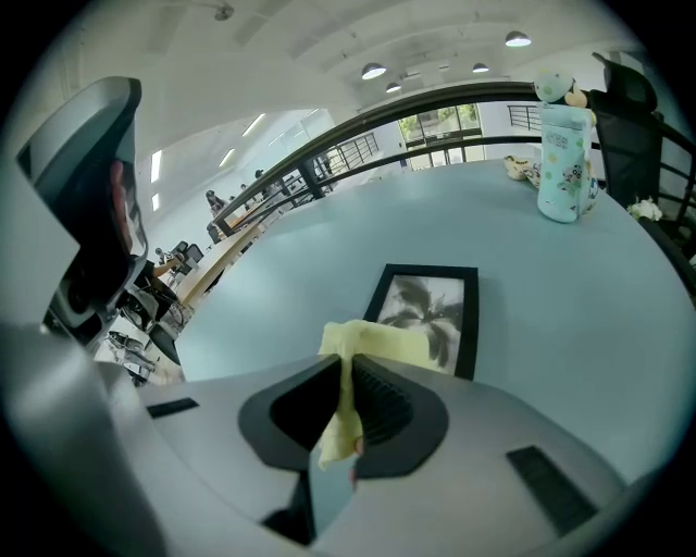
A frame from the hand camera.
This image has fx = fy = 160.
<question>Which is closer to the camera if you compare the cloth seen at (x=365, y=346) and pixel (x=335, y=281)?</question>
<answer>Depth-wise, of the cloth seen at (x=365, y=346) and pixel (x=335, y=281), the nearer is the cloth seen at (x=365, y=346).</answer>
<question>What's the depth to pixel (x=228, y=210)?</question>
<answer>From the lens, pixel (x=228, y=210) is about 53.6 inches away.</answer>
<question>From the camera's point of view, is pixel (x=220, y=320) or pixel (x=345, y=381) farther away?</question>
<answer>Comparing how far pixel (x=345, y=381) and pixel (x=220, y=320) are from the camera, the farther is pixel (x=220, y=320).</answer>
